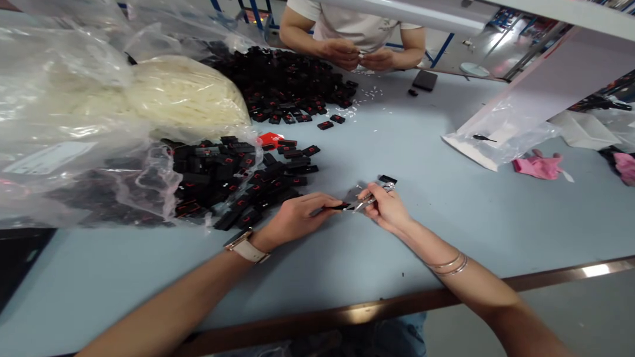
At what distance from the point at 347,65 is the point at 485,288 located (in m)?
0.78

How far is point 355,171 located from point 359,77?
0.48 metres

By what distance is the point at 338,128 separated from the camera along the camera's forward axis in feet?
1.56

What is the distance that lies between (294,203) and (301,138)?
245 mm

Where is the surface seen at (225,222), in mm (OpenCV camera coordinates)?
(-137, 89, 358)

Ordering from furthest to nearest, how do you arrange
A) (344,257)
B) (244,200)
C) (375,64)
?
(375,64) → (244,200) → (344,257)

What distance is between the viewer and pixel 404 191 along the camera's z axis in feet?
1.24

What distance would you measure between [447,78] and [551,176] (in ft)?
2.02

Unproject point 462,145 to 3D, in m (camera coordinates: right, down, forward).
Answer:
(0.398, -0.121, 0.427)

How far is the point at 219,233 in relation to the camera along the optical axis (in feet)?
1.13

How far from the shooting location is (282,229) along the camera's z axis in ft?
0.95

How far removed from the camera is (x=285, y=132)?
0.48m

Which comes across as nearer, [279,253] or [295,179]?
[279,253]

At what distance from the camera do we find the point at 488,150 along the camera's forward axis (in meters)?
0.39

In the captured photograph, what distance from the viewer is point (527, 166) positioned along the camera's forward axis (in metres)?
0.39

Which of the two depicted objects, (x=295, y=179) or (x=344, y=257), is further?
(x=295, y=179)

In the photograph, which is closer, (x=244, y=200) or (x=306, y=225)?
(x=306, y=225)

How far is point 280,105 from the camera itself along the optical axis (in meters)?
0.49

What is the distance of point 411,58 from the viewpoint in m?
0.59

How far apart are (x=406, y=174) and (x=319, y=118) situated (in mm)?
296

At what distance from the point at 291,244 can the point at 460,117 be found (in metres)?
0.68

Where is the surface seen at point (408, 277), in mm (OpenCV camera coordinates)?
(150, 218, 296)

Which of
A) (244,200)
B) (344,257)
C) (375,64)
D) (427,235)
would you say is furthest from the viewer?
(375,64)
